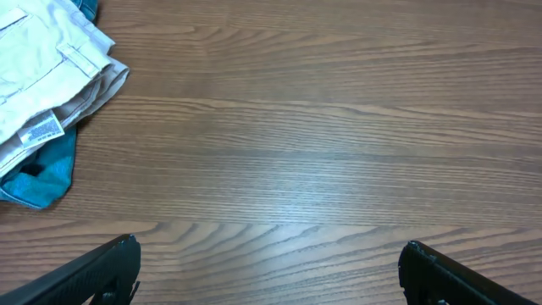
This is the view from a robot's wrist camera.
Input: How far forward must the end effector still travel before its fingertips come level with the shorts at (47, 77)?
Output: 8.8 inches.
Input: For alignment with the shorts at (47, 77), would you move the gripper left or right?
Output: Left.
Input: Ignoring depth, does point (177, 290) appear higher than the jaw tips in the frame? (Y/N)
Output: N.
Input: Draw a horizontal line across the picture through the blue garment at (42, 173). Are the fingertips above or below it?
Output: Below.
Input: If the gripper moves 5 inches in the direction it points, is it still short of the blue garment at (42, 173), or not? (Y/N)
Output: Y.
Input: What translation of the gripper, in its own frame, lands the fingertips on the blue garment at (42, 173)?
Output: Left 9.9 inches, down 3.1 inches and forward 7.4 inches.
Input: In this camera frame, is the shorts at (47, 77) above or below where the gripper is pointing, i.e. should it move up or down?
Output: Up.
